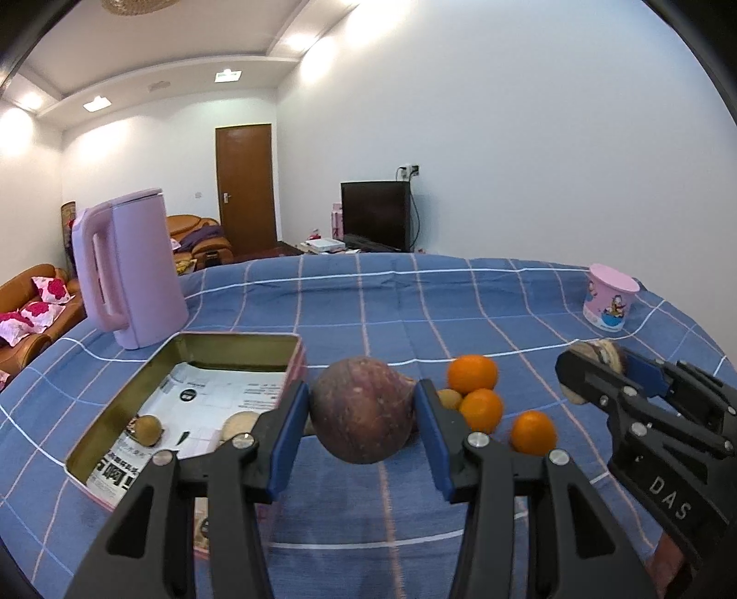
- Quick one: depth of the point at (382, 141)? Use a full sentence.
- The estimated depth of the point at (382, 141) from the camera is 1.75 m.
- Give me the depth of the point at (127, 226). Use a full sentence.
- The point at (127, 226) has a depth from the camera of 0.26 m.
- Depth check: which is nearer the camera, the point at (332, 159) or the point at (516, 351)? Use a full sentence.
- Comparing the point at (332, 159) and the point at (516, 351), the smaller distance from the camera belongs to the point at (516, 351).
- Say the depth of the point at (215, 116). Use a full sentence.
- The point at (215, 116) sits 2.99 m from the camera.
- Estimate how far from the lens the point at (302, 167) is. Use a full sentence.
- The distance between the camera and the point at (302, 167) comes out to 3.03 m.
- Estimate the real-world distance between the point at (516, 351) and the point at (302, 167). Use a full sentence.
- Measured point to point, the point at (516, 351) and the point at (302, 167) are 3.41 m apart.
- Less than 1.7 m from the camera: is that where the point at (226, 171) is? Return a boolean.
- false
